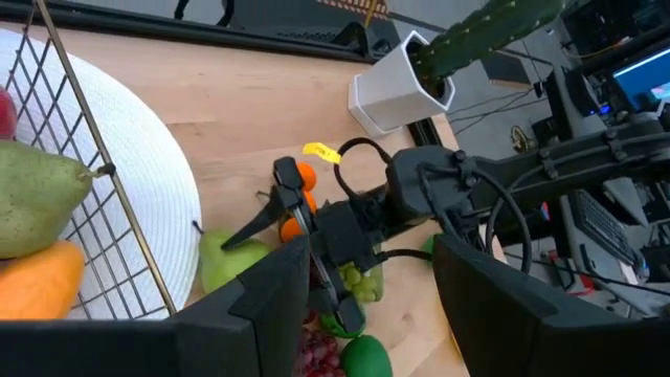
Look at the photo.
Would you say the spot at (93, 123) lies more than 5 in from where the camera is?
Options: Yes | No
Yes
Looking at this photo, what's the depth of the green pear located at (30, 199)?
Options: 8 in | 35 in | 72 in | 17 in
8 in
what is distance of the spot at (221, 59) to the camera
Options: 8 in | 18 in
18 in
